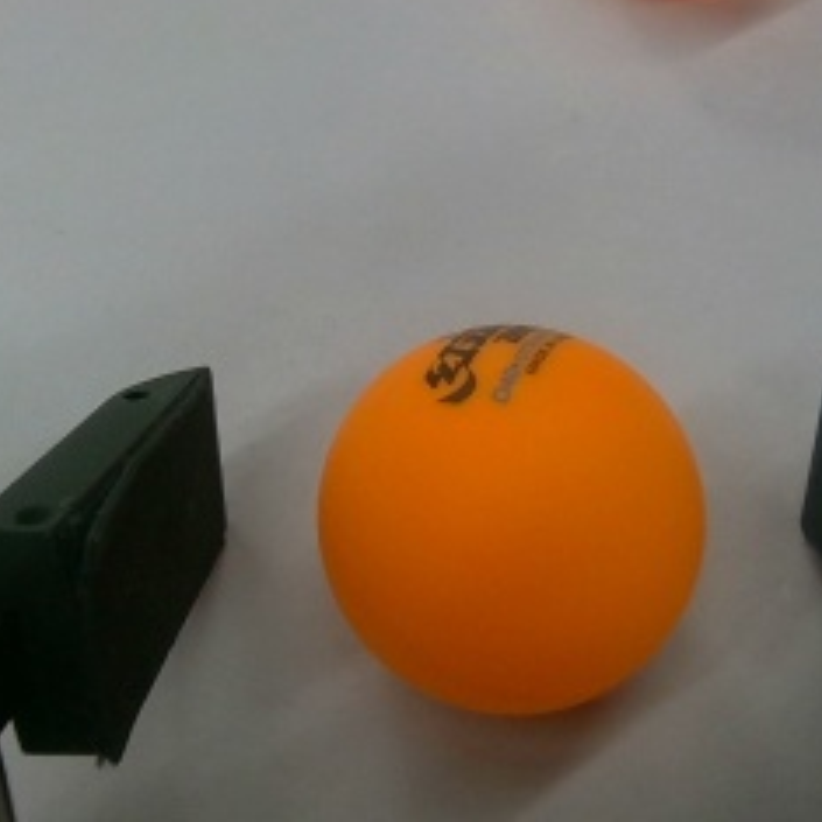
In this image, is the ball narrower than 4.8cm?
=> yes
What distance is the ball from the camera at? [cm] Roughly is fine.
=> 6
